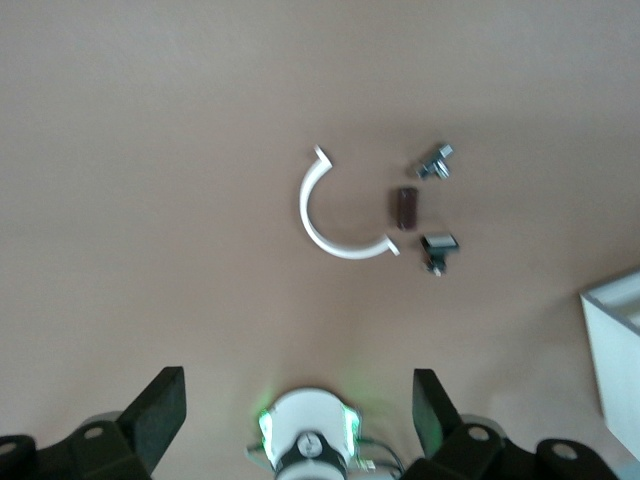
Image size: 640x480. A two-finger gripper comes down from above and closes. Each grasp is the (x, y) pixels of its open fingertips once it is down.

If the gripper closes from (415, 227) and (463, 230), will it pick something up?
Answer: No

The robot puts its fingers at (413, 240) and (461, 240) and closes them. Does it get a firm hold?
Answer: Yes

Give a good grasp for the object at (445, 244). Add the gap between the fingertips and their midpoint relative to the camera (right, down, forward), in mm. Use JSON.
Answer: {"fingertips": [[410, 249], [463, 242]], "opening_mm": 85, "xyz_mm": [181, 3, 615]}

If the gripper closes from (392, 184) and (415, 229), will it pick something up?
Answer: Yes

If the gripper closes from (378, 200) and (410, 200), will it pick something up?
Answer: No

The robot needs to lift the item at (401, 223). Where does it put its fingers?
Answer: [[389, 208], [420, 206]]

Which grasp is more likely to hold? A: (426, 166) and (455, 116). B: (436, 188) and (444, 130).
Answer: B

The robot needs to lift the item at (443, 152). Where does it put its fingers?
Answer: [[417, 183], [448, 136]]

